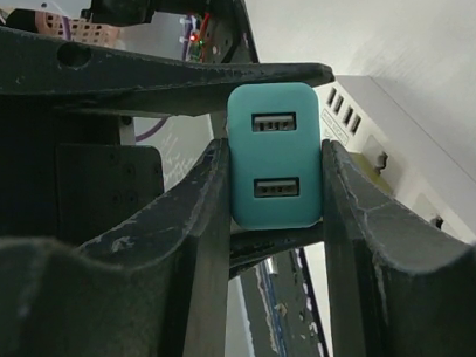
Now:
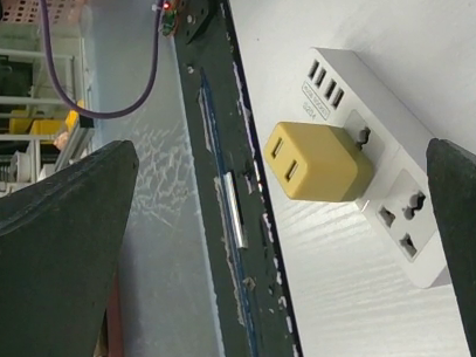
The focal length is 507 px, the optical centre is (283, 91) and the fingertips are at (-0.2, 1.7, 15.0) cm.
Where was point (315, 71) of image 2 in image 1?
[333, 99]
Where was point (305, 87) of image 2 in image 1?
[324, 114]
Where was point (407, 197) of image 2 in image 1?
[428, 220]
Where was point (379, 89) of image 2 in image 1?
[396, 113]
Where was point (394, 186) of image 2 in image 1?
[414, 210]
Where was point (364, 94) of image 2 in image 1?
[380, 119]
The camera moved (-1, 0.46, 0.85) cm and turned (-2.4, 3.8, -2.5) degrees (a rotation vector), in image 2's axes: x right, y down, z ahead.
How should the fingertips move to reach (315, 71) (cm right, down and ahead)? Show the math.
Match in image 1: (333, 99)
Lens distortion: small
Without the rotation = (333, 99) rotated by (2.4, -3.8, 2.5) degrees = (299, 79)
Shift in x = 299 - 315 = -16 px
Pixels from centre = 299 - 283 = 16 px
Depth = (focal length × move right - pixels from centre × move ahead) / shift = (507 × (-1) - 16 × 0.85) / (-16) = (-507 - 13.6) / (-16) = -520.6 / (-16) = 32.5 cm
Right of the camera = (x - centre x) × depth / focal length = (315 - 283) × 32.5 / 507 = 2.1 cm
Down from the camera = (y - centre y) × depth / focal length = (71 - 91) × 32.5 / 507 = -1.3 cm
From the fingertips = (right, down, depth) - fingertips = (2.1, -1.3, 32.5) - (-0.2, 1.7, 15.0) = (2.3, -3.0, 17.5) cm
Between the fingers? no
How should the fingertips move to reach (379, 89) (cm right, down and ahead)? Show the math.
Match in image 1: (396, 113)
Lens distortion: small
Without the rotation = (396, 113) rotated by (2.4, -3.8, 2.5) degrees = (360, 96)
Shift in x = 360 - 379 = -19 px
Pixels from centre = 360 - 283 = 77 px
Depth = (focal length × move right - pixels from centre × move ahead) / shift = (507 × (-1) - 77 × 0.85) / (-19) = (-507 - 65.45) / (-19) = -572.45 / (-19) = 30.1 cm
Right of the camera = (x - centre x) × depth / focal length = (379 - 283) × 30.1 / 507 = 5.7 cm
Down from the camera = (y - centre y) × depth / focal length = (89 - 91) × 30.1 / 507 = -0.1 cm
From the fingertips = (right, down, depth) - fingertips = (5.7, -0.1, 30.1) - (-0.2, 1.7, 15.0) = (5.9, -1.8, 15.1) cm
Between the fingers? no
